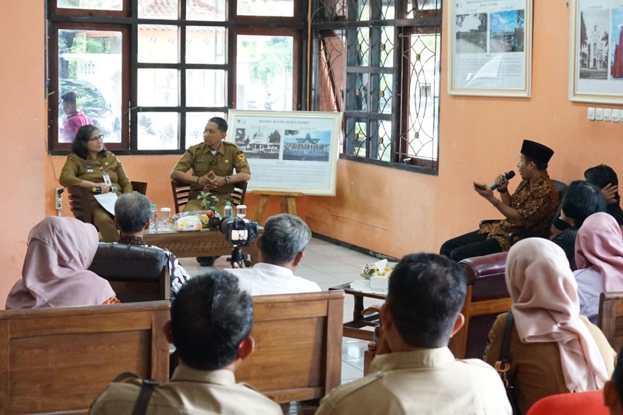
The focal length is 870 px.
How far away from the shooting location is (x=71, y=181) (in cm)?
702

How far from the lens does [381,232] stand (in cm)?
816

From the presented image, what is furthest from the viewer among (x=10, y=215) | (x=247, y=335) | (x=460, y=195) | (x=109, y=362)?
(x=460, y=195)

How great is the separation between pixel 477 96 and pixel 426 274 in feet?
16.8

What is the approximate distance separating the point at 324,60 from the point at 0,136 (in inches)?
173

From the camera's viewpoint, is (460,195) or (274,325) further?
(460,195)

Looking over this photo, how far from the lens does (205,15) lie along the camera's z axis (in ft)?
28.7

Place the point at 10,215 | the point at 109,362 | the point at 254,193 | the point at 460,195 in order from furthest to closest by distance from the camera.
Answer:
the point at 254,193
the point at 460,195
the point at 10,215
the point at 109,362

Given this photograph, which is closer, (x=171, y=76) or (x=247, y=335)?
(x=247, y=335)

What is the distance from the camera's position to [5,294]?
17.9 feet

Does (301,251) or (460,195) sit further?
(460,195)

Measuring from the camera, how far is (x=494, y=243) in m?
5.98

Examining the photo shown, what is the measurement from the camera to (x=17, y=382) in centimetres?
285

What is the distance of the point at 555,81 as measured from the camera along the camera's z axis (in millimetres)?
6062

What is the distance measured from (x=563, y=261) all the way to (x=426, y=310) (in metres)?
0.93

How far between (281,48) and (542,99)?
3688 mm

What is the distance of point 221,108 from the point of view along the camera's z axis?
8.97 m

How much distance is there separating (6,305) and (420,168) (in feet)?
15.4

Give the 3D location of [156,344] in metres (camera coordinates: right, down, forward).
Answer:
(-0.53, 0.47, 2.97)

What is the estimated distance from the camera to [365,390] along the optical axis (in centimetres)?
187

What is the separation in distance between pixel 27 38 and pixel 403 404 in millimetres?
4146

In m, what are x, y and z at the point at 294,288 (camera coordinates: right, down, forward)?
(-0.07, 0.32, 3.38)

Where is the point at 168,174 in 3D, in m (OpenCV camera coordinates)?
(-1.45, -0.34, 8.81)
